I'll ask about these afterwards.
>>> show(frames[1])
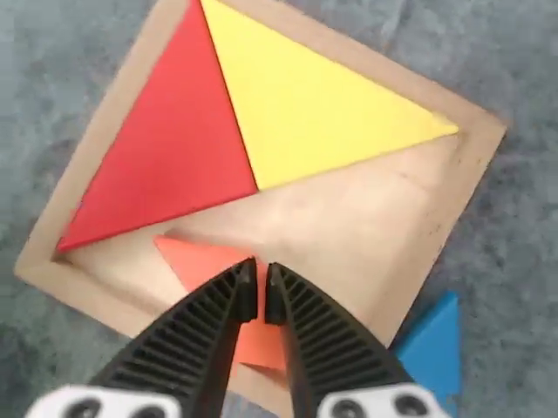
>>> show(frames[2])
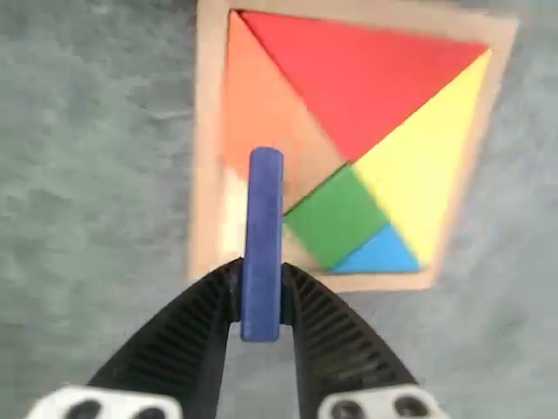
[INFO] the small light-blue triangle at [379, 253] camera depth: 18.4 cm
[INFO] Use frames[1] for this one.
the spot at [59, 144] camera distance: 14.0 cm
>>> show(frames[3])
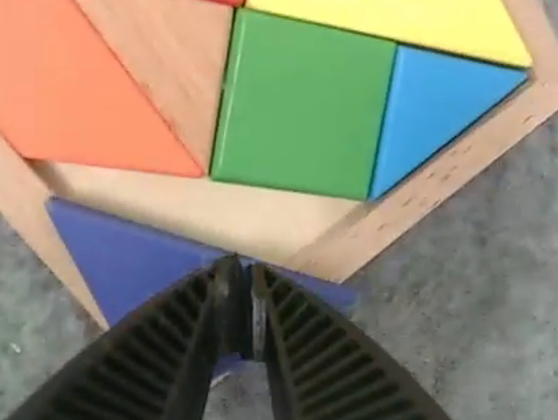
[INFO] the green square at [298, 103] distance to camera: 12.7 cm
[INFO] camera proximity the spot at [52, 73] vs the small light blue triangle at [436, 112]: the spot at [52, 73]
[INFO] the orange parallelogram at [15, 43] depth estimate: 11.1 cm
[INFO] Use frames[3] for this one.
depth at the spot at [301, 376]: 9.6 cm
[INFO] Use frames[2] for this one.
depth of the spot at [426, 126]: 16.9 cm
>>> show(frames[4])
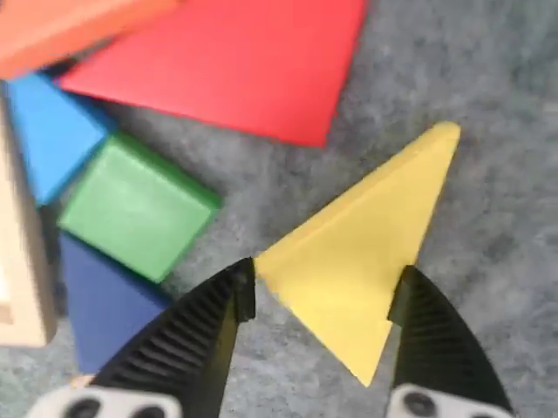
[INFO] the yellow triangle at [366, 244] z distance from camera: 11.0 cm
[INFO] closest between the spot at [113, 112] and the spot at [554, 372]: the spot at [113, 112]
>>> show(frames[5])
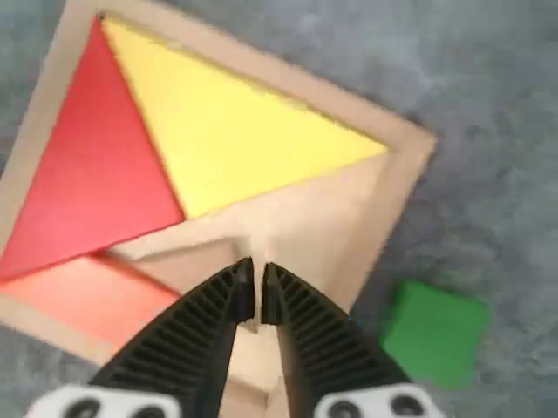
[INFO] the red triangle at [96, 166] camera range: 13.1 cm
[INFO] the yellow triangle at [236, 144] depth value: 13.2 cm
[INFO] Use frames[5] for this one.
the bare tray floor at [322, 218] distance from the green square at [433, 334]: 5.8 cm
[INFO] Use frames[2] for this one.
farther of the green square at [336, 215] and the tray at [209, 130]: the green square
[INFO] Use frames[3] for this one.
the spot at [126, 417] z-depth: 8.8 cm
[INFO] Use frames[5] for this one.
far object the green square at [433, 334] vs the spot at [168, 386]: the green square at [433, 334]
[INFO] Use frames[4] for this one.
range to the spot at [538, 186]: 11.2 cm
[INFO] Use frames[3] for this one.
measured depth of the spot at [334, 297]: 13.7 cm
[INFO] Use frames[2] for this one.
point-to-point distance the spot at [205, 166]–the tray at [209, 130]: 1.3 cm
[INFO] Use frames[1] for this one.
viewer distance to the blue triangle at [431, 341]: 13.1 cm
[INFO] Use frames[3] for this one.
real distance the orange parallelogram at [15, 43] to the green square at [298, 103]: 5.5 cm
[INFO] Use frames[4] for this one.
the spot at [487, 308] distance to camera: 13.0 cm
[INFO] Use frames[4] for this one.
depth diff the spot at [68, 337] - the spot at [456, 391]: 6.9 cm
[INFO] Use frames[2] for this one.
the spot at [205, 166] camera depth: 14.7 cm
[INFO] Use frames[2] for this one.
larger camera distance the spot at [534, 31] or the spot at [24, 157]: the spot at [534, 31]
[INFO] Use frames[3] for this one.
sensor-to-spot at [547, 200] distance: 15.9 cm
